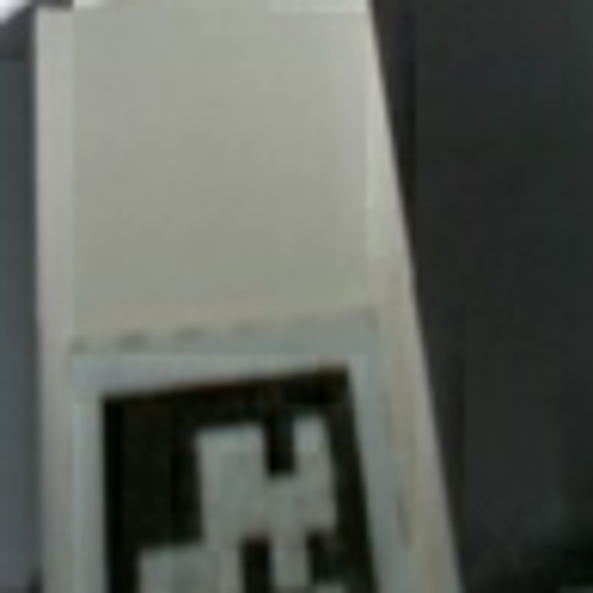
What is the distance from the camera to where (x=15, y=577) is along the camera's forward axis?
1.209ft

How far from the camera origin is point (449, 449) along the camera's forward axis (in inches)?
14.99

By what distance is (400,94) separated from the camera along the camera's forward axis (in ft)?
0.893

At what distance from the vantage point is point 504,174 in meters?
0.300

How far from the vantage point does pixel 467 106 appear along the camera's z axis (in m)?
0.281

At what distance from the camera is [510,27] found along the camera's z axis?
0.879 feet

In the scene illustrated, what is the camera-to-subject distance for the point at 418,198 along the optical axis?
29.9 cm

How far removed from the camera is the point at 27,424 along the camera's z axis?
320 mm

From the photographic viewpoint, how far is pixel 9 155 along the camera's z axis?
0.253 metres
